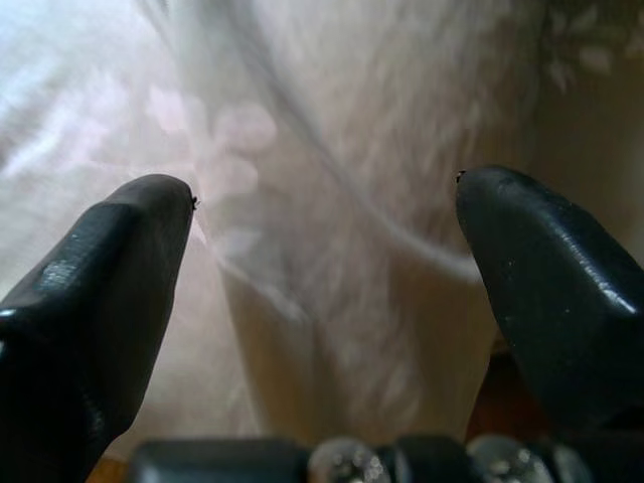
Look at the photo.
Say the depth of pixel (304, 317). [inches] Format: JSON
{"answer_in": 4.8}
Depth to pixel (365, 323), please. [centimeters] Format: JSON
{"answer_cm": 12.6}
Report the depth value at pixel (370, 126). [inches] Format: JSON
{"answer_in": 5.3}
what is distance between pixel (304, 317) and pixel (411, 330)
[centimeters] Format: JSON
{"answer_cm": 3.5}
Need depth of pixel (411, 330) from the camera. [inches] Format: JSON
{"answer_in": 5.0}
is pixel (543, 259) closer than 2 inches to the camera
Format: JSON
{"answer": false}
